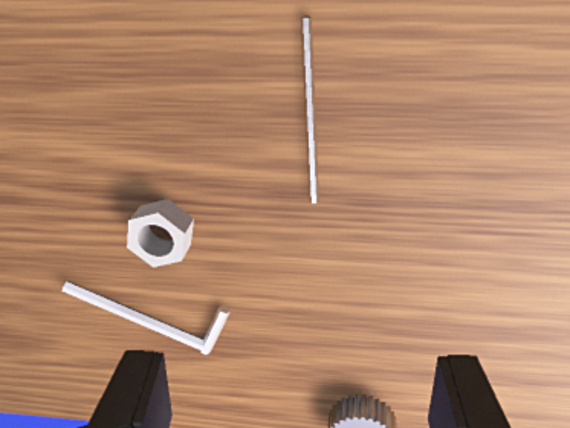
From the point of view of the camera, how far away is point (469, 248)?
251 mm

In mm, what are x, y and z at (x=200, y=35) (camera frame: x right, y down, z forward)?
(-33, -70, 223)

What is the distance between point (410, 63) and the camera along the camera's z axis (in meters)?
0.215

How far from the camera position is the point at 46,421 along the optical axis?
1.835 m

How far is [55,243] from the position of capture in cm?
28.6

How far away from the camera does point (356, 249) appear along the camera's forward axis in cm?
26.0

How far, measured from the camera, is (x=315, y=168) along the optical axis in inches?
9.45

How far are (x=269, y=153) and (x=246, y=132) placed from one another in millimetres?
13

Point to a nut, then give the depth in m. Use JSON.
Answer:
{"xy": [153, 243], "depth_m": 0.270}

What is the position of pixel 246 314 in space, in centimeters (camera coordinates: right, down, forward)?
(-1.9, 5.0, 28.9)

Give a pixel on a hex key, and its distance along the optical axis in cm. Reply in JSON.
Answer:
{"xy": [152, 321], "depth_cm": 29.6}

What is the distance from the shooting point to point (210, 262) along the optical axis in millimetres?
277

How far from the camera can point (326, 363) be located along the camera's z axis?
11.68 inches

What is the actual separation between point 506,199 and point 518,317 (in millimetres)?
62
